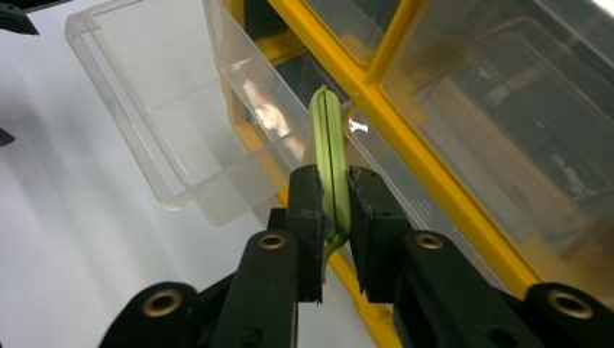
(1) What distance is the spot at pixel (356, 97) from the camera at?
(A) 15.2cm
(B) 29.2cm
(C) 55.9cm
Solution: (A) 15.2cm
(2) Check which of the spot at pixel (409, 118) and the spot at pixel (497, 94) is farther from the camera.
(A) the spot at pixel (409, 118)
(B) the spot at pixel (497, 94)
Solution: (A) the spot at pixel (409, 118)
(3) Can you tell me which is farther away, the spot at pixel (558, 229) or the spot at pixel (16, 212)?
(A) the spot at pixel (558, 229)
(B) the spot at pixel (16, 212)
Solution: (B) the spot at pixel (16, 212)
(4) What depth does the camera see the spot at pixel (233, 248) at?
(A) 31.6cm
(B) 8.3cm
(C) 20.2cm
(D) 13.0cm
Solution: (A) 31.6cm
(5) I'd like the distance from the camera to the spot at pixel (39, 67).
(A) 36.9cm
(B) 25.5cm
Solution: (A) 36.9cm
(6) What's the as-the-crow-flies distance from the spot at pixel (356, 97) to the spot at pixel (497, 94)?
(A) 6.3cm
(B) 3.0cm
Solution: (A) 6.3cm
(7) If you stretched a string from the spot at pixel (558, 229) straight to the spot at pixel (409, 118), how long would it be?
(A) 3.6cm
(B) 6.7cm
Solution: (B) 6.7cm
(8) distance from the spot at pixel (16, 212) to the spot at pixel (39, 67)?
(A) 18.0cm
(B) 33.3cm
Solution: (A) 18.0cm
